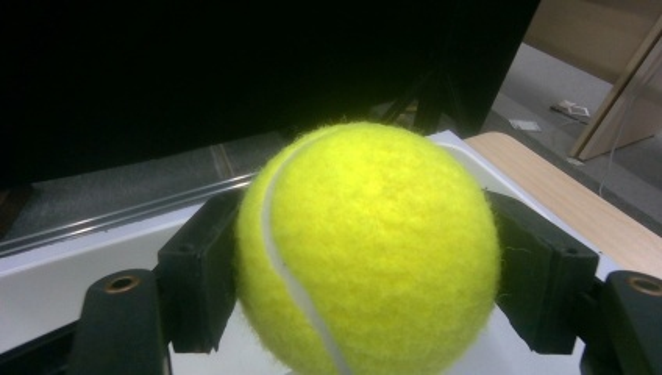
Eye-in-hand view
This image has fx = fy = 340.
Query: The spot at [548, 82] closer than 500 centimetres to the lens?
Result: yes
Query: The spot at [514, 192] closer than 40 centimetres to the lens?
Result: yes
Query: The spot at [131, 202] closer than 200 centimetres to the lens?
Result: yes
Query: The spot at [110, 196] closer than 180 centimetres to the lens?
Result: yes
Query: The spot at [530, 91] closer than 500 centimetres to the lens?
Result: yes
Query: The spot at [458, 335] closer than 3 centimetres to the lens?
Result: no
